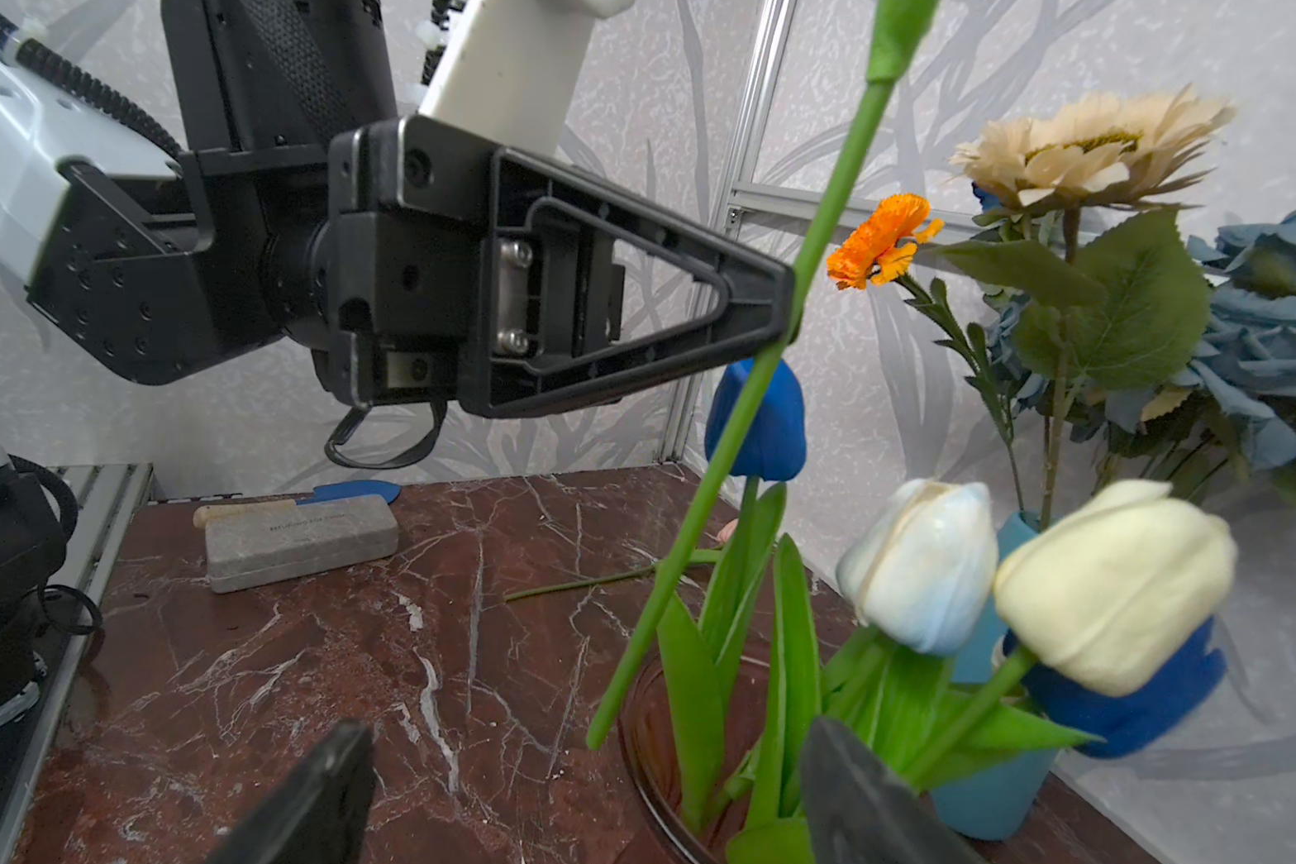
**Question:** Which is horizontally closer to the image's right edge, the white tulip at <918, 570> or the grey block at <263, 546>? Answer in JSON.
**Answer:** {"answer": "the white tulip"}

**Question:** Nudge the blue tulip at <1133, 718> a little leftward in the picture: are the white tulip at <918, 570> and the blue tulip at <1133, 718> then further apart or closer together? Answer in JSON.
**Answer:** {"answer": "closer together"}

**Question:** A tally swapped the sizes of the two items. Which item, the white tulip at <918, 570> or the grey block at <263, 546>, did it record as the large one? Answer in JSON.
**Answer:** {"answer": "the white tulip"}

**Question:** If this scene were split into depth-ordered layers for compositing, would the layer for the grey block at <263, 546> sit below the layer for the blue tulip at <1133, 718>? Answer in JSON.
**Answer:** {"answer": "yes"}

**Question:** Which of the grey block at <263, 546> or the white tulip at <918, 570> would throw a shadow covering less area if both stood equally far from a single light? Answer in JSON.
**Answer:** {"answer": "the white tulip"}

**Question:** If the camera image is displayed rotated a half-turn, which side, left or right, would the grey block at <263, 546> be on relative to the blue tulip at <1133, 718>? Answer in JSON.
**Answer:** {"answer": "right"}

